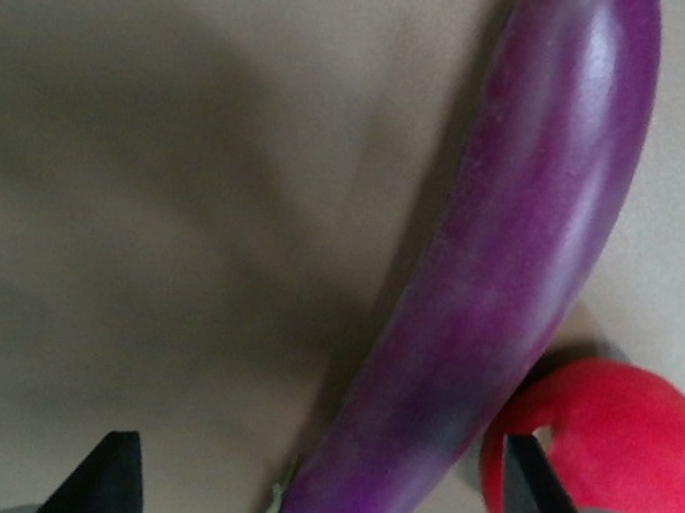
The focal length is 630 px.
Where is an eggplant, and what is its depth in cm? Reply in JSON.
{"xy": [560, 124], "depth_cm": 12.9}
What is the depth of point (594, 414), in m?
0.178
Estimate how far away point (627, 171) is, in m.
0.136
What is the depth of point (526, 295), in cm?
14.2
